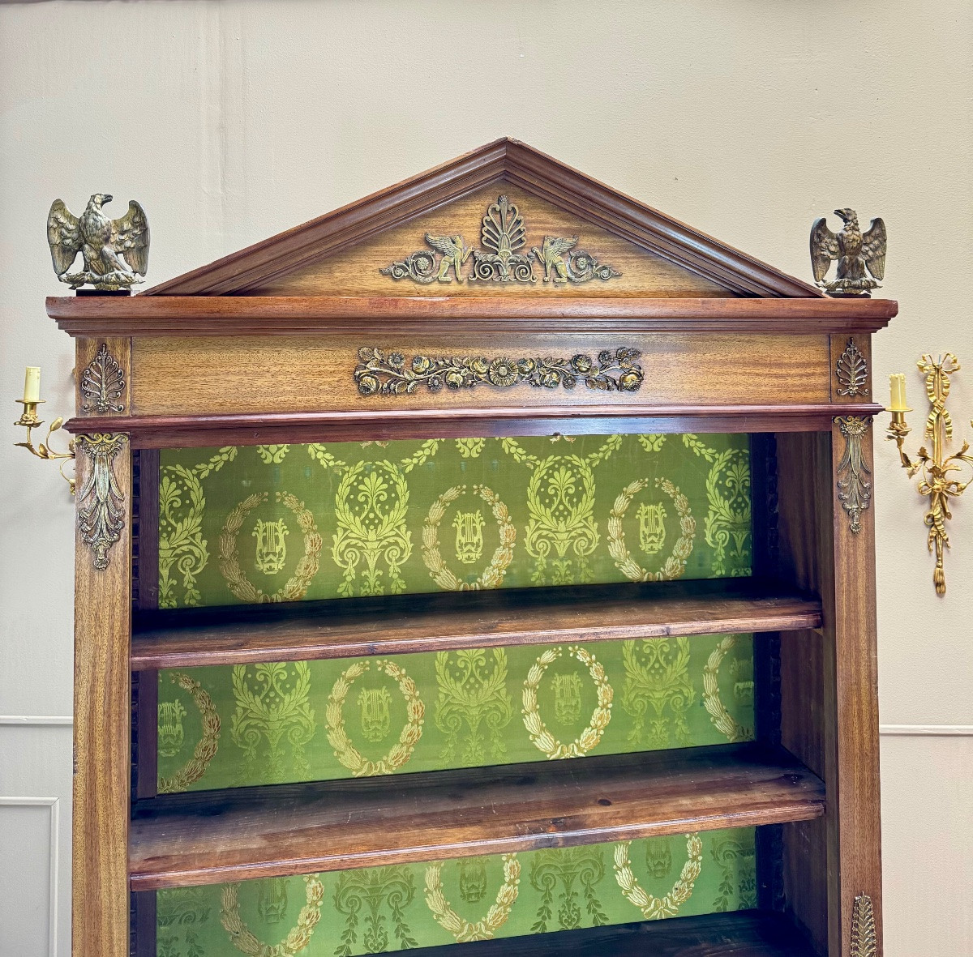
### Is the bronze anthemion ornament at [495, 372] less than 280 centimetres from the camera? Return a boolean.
true

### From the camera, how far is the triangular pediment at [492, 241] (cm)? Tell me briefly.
In this image, the depth of the triangular pediment at [492, 241] is roughly 145.0 centimetres.

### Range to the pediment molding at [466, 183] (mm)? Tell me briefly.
In this image, the depth of the pediment molding at [466, 183] is roughly 1429 millimetres.

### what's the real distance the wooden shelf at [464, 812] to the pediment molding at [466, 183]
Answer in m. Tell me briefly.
The distance from the wooden shelf at [464, 812] to the pediment molding at [466, 183] is 0.958 metres.

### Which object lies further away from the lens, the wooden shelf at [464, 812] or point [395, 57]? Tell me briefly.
Of the wooden shelf at [464, 812] and point [395, 57], the one sitting further away is point [395, 57].

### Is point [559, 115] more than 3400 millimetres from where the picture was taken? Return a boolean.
false

